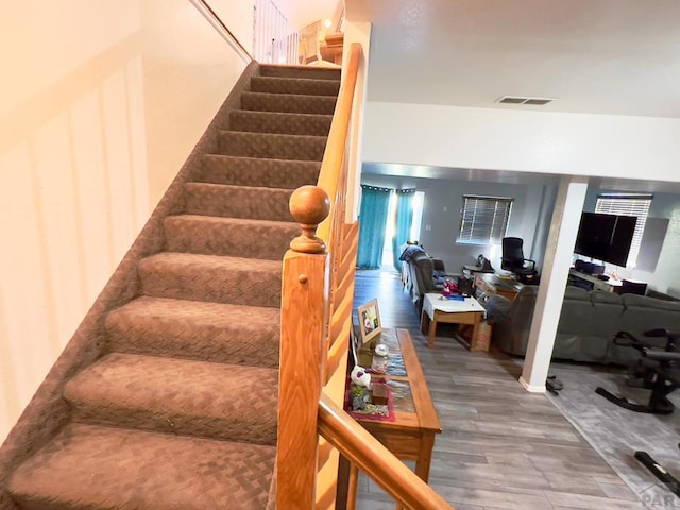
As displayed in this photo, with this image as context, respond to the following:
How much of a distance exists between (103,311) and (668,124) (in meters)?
3.88

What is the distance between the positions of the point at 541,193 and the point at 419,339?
203 inches

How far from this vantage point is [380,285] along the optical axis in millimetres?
7285

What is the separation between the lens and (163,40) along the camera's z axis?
169 centimetres

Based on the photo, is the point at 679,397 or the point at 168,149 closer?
the point at 168,149

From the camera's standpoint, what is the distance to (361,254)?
8.49m

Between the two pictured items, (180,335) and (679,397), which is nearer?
(180,335)

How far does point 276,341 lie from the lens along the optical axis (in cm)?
131

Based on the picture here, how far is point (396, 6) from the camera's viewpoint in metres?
1.46

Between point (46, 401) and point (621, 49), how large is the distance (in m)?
2.82

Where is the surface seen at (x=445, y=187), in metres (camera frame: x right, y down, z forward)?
(2.51, -1.60, 7.99)

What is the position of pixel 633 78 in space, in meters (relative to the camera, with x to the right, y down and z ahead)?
(1.69, -1.02, 1.94)

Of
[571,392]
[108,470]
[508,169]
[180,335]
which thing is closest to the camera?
[108,470]

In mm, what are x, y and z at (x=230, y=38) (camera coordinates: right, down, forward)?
(-794, -1560, 2434)

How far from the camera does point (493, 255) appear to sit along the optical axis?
8062mm

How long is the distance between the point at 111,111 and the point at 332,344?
1.30m

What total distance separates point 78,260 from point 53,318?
22cm

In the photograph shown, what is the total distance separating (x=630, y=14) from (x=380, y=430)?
2132 millimetres

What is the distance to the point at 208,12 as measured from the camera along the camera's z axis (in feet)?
6.79

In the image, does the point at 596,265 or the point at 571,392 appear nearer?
the point at 571,392

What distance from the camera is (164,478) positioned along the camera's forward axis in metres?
0.99

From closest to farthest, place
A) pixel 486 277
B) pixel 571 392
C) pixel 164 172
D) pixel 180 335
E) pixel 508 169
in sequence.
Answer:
1. pixel 180 335
2. pixel 164 172
3. pixel 508 169
4. pixel 571 392
5. pixel 486 277

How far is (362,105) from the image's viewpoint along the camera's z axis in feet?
5.93
